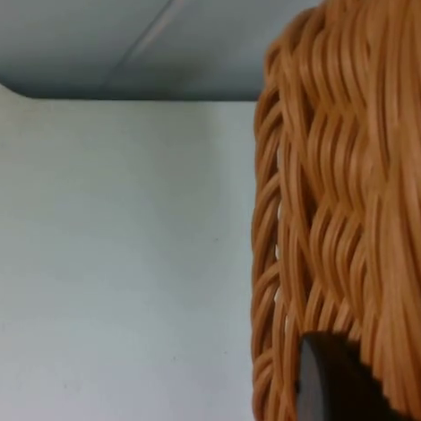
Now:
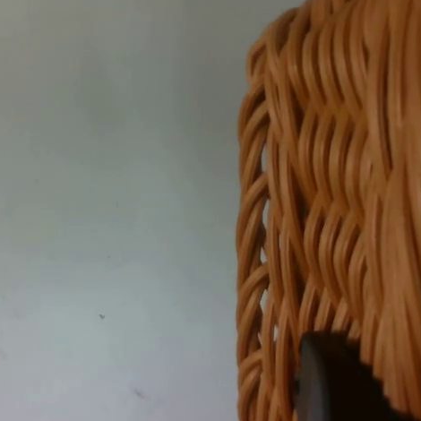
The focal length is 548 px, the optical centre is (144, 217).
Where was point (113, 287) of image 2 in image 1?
[73, 409]
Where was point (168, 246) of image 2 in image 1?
[120, 369]
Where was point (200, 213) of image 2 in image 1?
[145, 339]
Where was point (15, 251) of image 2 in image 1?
out of view
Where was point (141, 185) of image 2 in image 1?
[94, 319]
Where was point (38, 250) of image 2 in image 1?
[9, 381]
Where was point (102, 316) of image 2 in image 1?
out of view
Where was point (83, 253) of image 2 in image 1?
[47, 381]
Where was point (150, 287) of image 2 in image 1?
[106, 407]
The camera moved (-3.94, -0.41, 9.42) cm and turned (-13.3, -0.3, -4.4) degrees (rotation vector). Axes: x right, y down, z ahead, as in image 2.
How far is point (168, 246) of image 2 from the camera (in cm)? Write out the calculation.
Match in image 1: (120, 369)
Lens distortion: small
Corrected for the turn = (120, 369) rotated by (13.3, 0.3, 4.4) degrees = (117, 236)
Shift in x = 117 - 168 = -51 px
Pixels from centre = 117 - 144 = -27 px
Depth = (focal length * move right - pixels from centre * move ahead) / shift = (548 * (-3.94) - (-27) * 9.42) / (-51) = (-2159.12 - (-254.34)) / (-51) = -1904.78 / (-51) = 37.3 cm
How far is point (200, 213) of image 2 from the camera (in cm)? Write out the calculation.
Match in image 1: (145, 339)
Lens distortion: small
Corrected for the turn = (145, 339) rotated by (13.3, 0.3, 4.4) degrees = (144, 210)
Shift in x = 144 - 200 = -56 px
Pixels from centre = 144 - 144 = 0 px
Depth = (focal length * move right - pixels from centre * move ahead) / shift = (548 * (-3.94) - 0 * 9.42) / (-56) = (-2159.12 - 0) / (-56) = -2159.12 / (-56) = 38.6 cm
